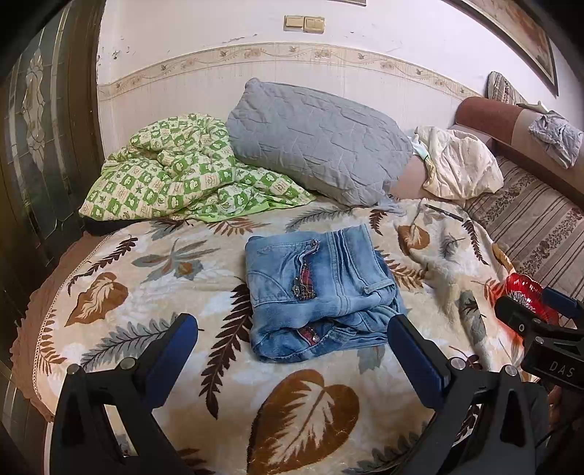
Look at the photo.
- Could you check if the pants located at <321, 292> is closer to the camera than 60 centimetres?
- yes
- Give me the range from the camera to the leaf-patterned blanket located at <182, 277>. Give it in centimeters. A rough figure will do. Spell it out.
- thirty-seven centimetres
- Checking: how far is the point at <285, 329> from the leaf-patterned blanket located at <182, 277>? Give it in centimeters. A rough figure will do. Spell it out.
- twenty-three centimetres
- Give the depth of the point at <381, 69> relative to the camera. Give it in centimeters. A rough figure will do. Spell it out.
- seventy centimetres
